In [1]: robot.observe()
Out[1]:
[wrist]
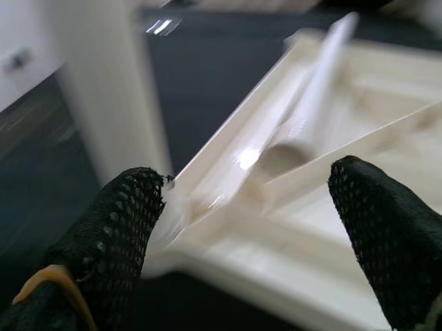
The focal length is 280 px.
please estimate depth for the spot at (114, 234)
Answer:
66 mm
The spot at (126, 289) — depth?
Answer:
68 mm
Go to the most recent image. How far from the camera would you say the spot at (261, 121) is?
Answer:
333 mm
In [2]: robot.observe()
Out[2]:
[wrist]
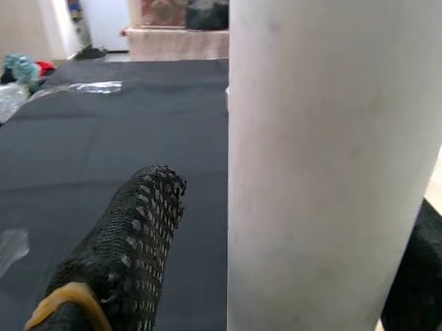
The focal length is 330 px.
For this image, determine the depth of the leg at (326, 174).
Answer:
52 mm
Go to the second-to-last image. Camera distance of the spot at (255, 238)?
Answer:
210 mm
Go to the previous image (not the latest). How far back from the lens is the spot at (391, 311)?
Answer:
67 mm
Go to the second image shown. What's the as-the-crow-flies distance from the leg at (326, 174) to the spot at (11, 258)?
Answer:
304 mm
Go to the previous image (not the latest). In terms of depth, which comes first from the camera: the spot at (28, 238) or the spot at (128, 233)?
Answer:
The spot at (128, 233)
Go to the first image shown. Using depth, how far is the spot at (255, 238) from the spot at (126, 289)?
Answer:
153 mm
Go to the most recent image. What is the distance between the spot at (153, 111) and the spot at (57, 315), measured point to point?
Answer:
503 mm
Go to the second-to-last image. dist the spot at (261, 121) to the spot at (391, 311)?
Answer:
278 mm
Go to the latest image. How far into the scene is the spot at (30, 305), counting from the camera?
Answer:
242 mm
